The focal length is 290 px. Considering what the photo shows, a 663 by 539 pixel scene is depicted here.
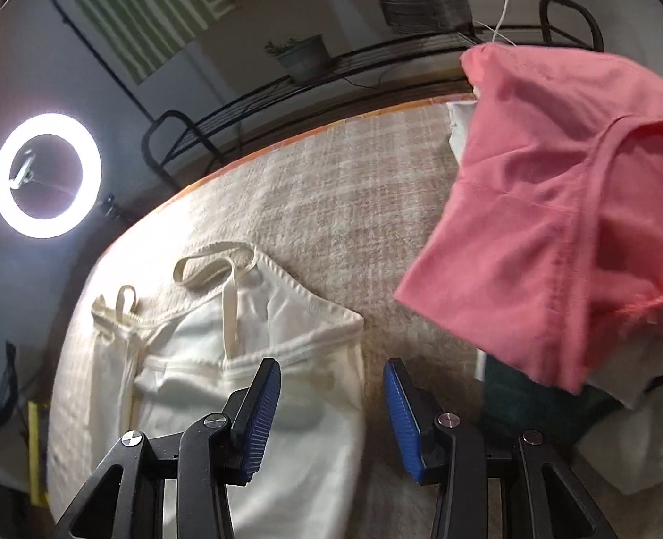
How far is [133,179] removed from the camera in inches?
60.83

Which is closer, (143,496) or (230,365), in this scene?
(143,496)

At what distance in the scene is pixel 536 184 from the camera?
0.070 m

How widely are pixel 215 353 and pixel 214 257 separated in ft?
0.311

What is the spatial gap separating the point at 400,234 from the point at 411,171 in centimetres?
5.9

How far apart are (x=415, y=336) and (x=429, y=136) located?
0.170m

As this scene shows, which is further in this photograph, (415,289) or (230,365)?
(230,365)

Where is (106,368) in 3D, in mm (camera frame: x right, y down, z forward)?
(-226, 94, 213)

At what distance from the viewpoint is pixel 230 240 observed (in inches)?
9.41

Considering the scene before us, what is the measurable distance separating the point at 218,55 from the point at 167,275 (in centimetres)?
120.1

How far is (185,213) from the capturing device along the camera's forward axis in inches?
13.11

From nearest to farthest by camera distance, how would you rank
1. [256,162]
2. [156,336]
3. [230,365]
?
[230,365] < [156,336] < [256,162]

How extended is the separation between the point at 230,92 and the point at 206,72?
0.533 feet

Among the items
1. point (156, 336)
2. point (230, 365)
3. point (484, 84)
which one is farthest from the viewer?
point (156, 336)

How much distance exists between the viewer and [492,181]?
0.268ft

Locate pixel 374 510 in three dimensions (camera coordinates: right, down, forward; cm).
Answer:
(2.0, 10.7, 9.6)

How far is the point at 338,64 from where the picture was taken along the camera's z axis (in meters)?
0.692

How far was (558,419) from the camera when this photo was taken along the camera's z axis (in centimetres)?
6.8

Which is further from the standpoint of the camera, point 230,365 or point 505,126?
point 230,365

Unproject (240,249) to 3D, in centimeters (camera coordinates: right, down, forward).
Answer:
(-7.5, -1.7, 23.3)

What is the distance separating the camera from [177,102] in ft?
3.681

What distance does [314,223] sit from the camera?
0.211 metres

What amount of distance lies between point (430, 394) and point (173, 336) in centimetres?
21.2
